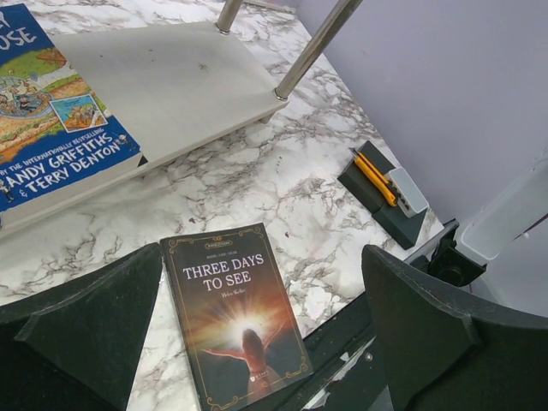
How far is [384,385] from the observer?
48.5 centimetres

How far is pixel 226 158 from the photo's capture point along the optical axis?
540 millimetres

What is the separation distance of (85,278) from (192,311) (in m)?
0.30

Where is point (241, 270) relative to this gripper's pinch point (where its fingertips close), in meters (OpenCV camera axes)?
(-0.041, 0.061, 0.294)

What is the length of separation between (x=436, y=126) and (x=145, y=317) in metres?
0.83

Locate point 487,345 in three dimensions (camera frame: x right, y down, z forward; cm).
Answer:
(3.9, 2.5, 6.2)

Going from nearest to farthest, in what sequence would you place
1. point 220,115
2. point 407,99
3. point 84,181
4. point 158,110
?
1. point 84,181
2. point 158,110
3. point 220,115
4. point 407,99

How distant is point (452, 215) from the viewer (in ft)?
2.72

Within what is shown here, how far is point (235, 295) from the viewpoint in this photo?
422 mm

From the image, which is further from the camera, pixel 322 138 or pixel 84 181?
pixel 322 138

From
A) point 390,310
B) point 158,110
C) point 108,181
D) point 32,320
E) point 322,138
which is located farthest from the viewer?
point 322,138

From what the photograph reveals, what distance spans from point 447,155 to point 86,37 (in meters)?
0.76

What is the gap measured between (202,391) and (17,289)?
20.8 cm

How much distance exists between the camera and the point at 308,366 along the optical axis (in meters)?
0.42

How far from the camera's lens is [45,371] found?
2.91 inches

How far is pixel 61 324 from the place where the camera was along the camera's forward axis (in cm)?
7.9

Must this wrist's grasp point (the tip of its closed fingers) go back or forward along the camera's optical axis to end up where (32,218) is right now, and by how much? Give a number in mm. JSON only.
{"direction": "forward", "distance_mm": 146}

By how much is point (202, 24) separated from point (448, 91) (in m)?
0.55

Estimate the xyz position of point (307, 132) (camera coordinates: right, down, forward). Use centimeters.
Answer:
(6.4, -16.0, 69.5)

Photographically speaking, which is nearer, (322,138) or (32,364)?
(32,364)

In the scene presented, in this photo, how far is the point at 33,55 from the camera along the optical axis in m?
0.33

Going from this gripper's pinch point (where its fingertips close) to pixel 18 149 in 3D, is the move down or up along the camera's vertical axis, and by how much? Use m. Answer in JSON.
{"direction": "up", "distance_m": 0.070}

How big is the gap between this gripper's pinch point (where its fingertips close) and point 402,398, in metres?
0.08

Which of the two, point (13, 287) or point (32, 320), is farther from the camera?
point (13, 287)

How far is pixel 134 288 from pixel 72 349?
3.7 cm

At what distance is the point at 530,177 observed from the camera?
40.9 cm

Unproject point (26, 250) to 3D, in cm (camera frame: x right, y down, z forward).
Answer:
(-25.3, 4.1, 33.6)
